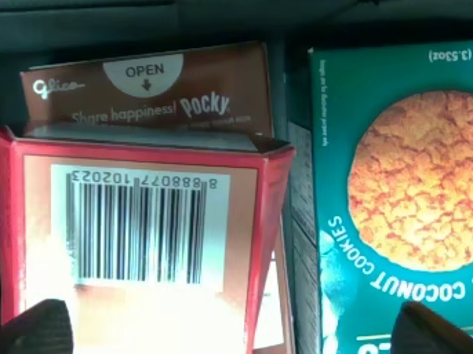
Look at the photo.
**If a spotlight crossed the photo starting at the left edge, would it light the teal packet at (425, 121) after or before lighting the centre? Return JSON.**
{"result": "after"}

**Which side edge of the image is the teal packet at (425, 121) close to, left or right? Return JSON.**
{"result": "right"}

